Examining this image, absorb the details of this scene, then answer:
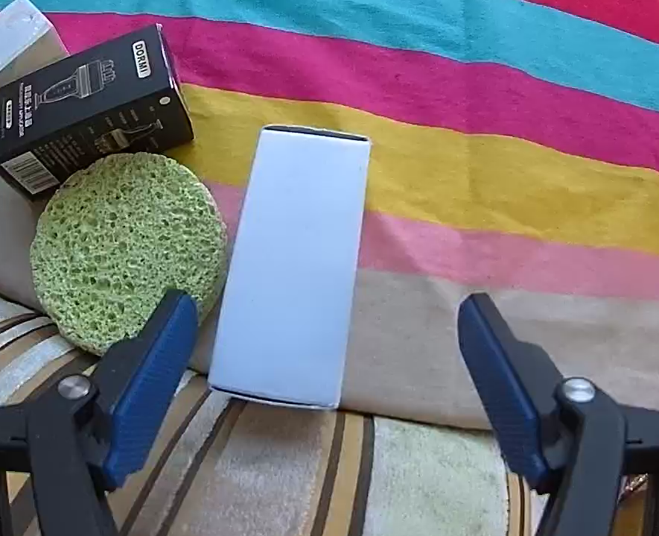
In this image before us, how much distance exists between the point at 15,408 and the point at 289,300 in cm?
7.7

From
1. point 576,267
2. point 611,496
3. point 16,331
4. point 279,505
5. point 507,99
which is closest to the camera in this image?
point 611,496

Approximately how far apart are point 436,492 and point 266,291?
3.19 inches

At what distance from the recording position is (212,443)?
12.6cm

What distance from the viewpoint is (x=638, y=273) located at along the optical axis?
173mm

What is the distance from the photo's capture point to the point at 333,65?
197 millimetres

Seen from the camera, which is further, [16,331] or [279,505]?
[16,331]

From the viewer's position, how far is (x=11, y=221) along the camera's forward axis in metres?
0.172

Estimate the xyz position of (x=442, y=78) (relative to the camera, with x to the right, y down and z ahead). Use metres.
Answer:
(0.054, -0.087, 0.198)

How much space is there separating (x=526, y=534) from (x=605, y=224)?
13.4 centimetres

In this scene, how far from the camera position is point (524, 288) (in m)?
0.171

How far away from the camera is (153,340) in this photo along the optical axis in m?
0.092

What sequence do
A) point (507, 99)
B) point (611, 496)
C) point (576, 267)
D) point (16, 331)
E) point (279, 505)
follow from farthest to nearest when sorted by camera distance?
1. point (507, 99)
2. point (576, 267)
3. point (16, 331)
4. point (279, 505)
5. point (611, 496)

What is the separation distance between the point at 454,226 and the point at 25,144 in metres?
0.170

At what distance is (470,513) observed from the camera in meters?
0.125

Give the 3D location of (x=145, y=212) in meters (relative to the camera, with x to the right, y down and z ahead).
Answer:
(-0.068, -0.019, 0.159)

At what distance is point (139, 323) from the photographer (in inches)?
5.84

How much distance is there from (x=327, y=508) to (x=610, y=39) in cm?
28.0

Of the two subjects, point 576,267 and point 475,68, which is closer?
point 576,267

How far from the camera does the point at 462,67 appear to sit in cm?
20.1

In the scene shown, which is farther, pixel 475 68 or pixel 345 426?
pixel 475 68

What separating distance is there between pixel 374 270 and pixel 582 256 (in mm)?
91

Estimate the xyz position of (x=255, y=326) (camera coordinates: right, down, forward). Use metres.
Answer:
(-0.020, 0.016, 0.124)
